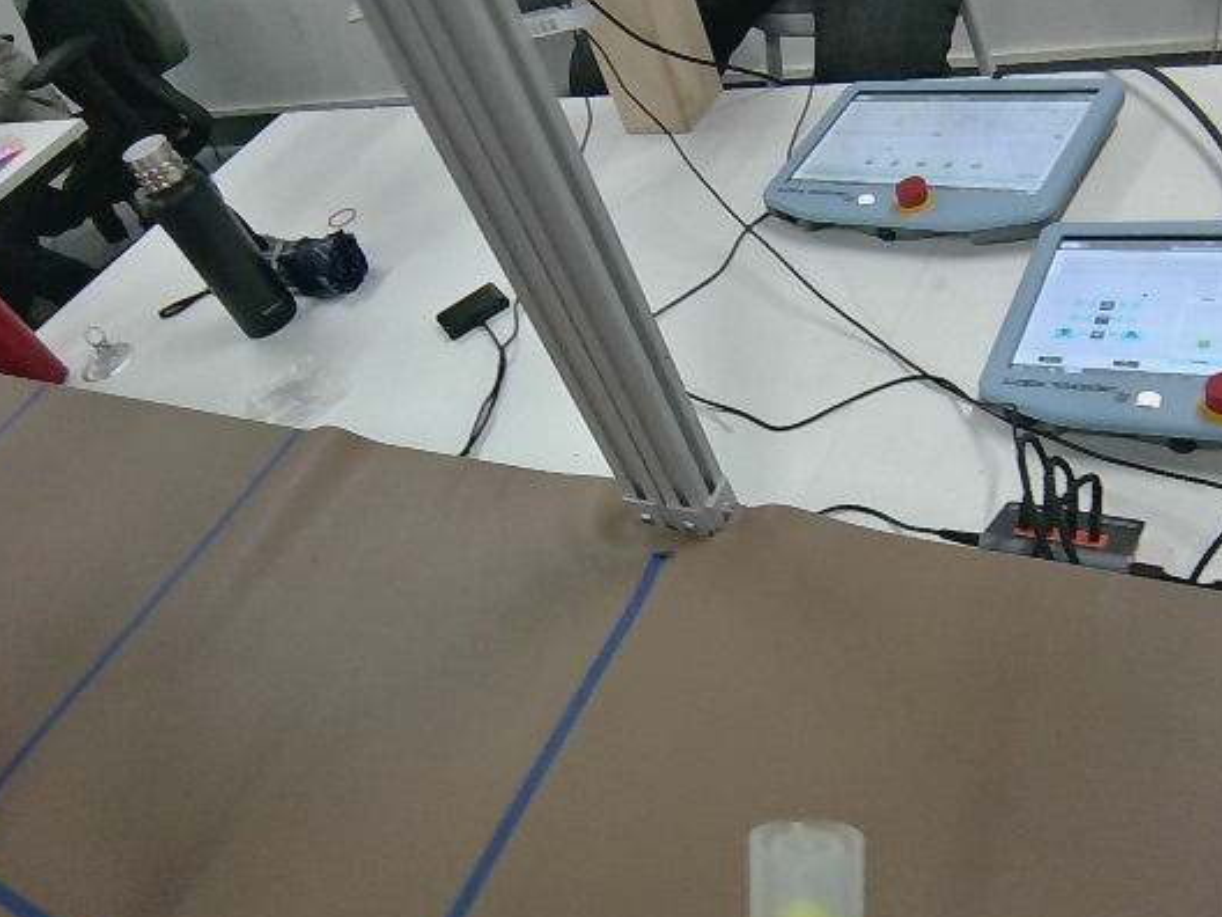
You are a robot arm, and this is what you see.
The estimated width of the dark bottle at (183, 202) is 2.7 inches.
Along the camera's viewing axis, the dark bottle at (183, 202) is 44.2 inches out.
